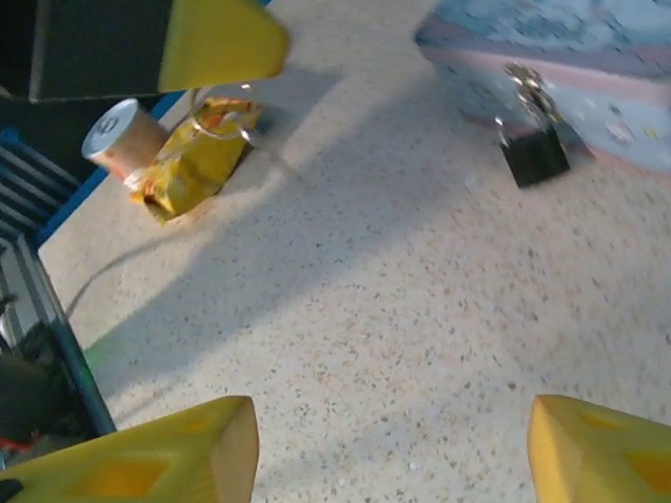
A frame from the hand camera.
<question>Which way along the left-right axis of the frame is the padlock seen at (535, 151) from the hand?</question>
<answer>Right.</answer>
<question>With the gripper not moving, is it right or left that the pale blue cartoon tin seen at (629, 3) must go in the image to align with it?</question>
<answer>Left.</answer>
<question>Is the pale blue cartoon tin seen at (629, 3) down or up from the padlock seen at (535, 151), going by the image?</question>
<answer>Up.</answer>
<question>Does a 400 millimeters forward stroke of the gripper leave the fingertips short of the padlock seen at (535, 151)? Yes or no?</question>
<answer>No.</answer>
